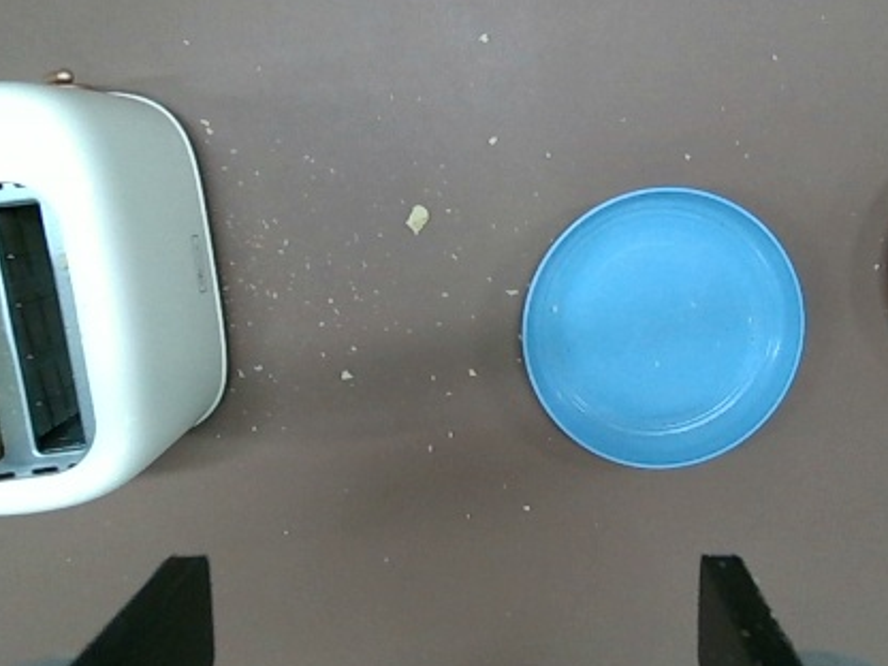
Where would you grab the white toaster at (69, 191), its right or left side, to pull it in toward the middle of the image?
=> right
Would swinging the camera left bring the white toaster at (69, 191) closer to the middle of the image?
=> yes
